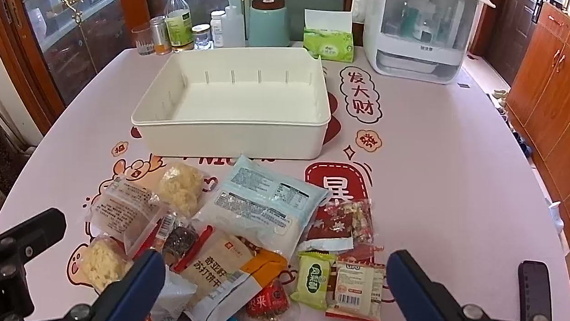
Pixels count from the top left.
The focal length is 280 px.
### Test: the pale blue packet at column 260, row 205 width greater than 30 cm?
No.

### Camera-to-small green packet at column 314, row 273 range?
About 32.0 cm.

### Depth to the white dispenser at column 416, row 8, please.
About 49.6 cm.

